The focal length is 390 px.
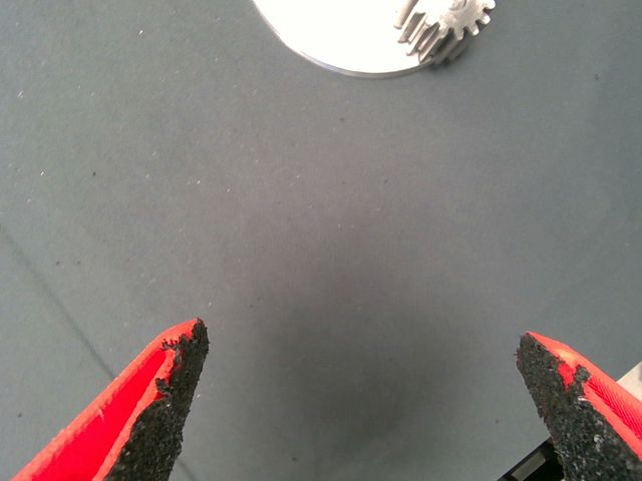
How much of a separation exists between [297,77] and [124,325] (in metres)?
0.15

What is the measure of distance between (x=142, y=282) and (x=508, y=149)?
0.20m

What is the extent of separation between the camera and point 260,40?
0.20 m

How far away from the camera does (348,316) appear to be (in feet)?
0.66

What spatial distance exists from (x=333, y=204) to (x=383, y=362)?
8.5 cm

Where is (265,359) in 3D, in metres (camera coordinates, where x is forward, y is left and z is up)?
(0.194, 0.031, -0.057)

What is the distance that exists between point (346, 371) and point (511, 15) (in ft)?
0.70

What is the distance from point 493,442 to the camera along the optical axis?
0.684 ft

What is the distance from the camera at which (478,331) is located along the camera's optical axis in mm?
209

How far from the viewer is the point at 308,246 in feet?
0.65

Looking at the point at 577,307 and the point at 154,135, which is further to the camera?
the point at 577,307

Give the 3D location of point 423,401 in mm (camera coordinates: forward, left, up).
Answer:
(204, -51, -83)

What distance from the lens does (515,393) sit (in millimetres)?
211

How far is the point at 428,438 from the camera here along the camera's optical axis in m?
0.20

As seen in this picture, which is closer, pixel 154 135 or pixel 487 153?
pixel 154 135

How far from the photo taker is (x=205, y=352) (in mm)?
96

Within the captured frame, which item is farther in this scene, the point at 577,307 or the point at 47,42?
the point at 577,307

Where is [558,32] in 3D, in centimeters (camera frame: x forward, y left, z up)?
(21.7, -13.0, 11.9)

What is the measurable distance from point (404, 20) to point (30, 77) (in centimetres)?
18.1

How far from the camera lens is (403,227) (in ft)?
0.67

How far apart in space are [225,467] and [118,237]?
12.4 centimetres
